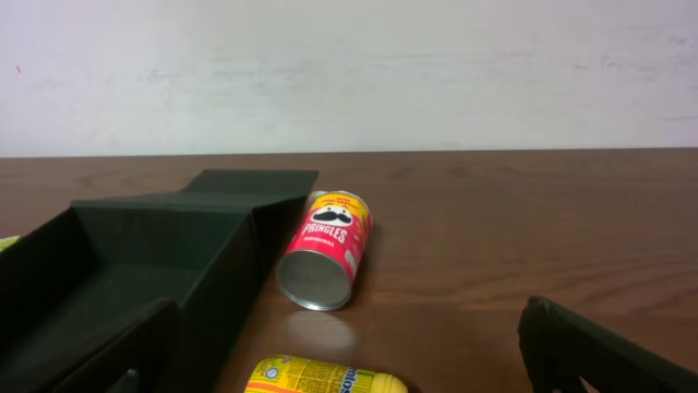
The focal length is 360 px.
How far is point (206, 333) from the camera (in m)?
0.250
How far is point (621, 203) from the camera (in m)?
0.431
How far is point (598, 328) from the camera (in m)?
0.073
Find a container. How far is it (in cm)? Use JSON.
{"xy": [319, 263], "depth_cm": 29.3}
